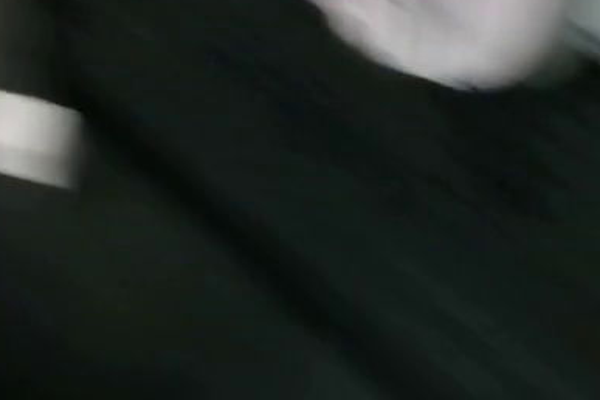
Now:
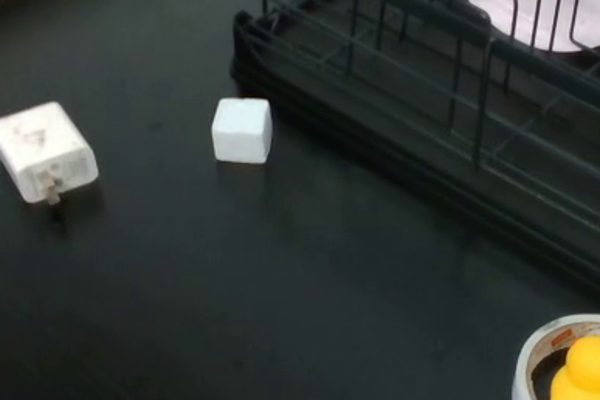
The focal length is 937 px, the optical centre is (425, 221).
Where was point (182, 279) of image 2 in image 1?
out of view
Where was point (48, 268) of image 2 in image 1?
out of view
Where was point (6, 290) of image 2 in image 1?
out of view
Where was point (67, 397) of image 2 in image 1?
out of view
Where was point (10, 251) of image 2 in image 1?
out of view
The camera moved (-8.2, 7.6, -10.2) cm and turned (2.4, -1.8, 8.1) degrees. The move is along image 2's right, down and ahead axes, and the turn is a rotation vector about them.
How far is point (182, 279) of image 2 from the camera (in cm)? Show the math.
Match in image 1: out of view, so can't triangulate
Depth by eye ≈ 56.4 cm
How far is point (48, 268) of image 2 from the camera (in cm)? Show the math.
Match in image 1: out of view, so can't triangulate
Depth by eye ≈ 56.1 cm
